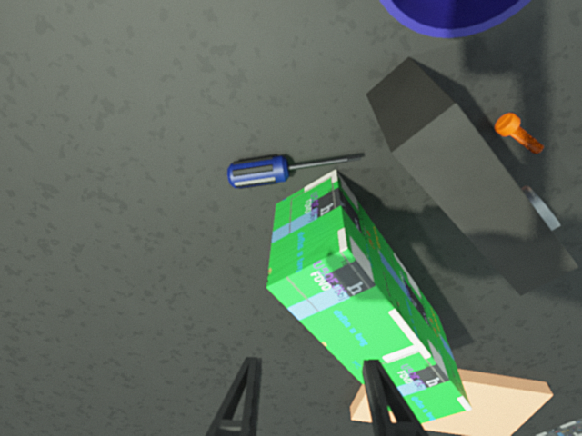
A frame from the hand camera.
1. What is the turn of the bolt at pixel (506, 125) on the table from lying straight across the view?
About 34 deg
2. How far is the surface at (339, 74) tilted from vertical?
About 90 deg
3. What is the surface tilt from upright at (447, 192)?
About 90 deg
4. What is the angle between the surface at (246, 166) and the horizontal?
About 65 deg
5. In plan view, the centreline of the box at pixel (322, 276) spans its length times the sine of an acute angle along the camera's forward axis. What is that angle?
About 55 deg
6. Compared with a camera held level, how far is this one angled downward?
About 55 deg
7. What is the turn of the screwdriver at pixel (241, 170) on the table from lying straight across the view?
About 10 deg
